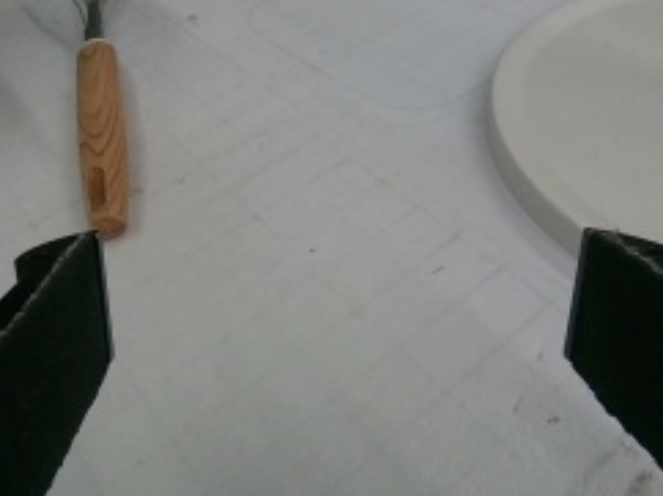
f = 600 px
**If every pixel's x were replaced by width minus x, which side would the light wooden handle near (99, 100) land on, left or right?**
right

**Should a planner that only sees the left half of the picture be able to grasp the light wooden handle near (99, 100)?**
yes

